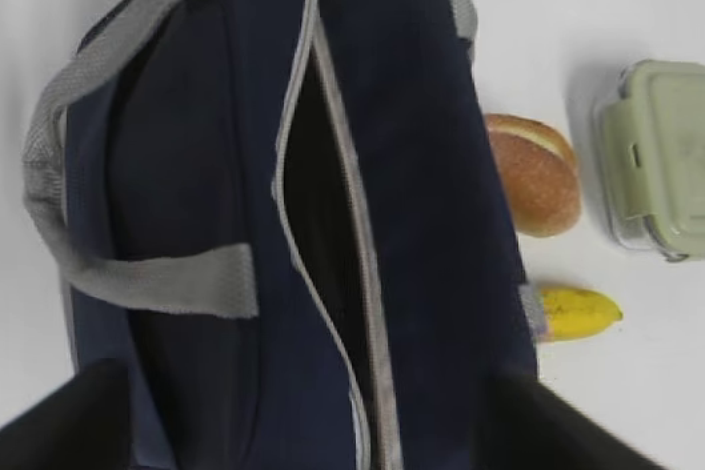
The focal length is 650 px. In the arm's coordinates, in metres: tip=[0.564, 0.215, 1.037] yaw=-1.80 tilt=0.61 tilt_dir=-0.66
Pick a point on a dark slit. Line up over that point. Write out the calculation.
Dark slit: pixel (319, 208)
Going straight down, the gripper lands at: (259, 410)
Error right in the picture ≈ 0.013 m
Error up in the picture ≈ 0.051 m
Picture right, in the arm's axes = (cos(yaw), sin(yaw)) = (cos(-1.80), sin(-1.80)) = (-0.227, -0.974)
Picture up, in the arm's axes = (-sin(yaw), cos(yaw)) = (0.974, -0.227)
Move = error right * picture right + error up * picture up = 0.013 * (-0.227, -0.974) + 0.051 * (0.974, -0.227) = (0.047, -0.024) m
Goal = tip + move = (0.564, 0.215) + (0.047, -0.024) = (0.611, 0.191) m
Length of the move = sqrt(0.047^2 + (-0.024)^2) = 0.053 m
Lined up before moving (within 0.02 m)? 0.053 >= 0.02, so no
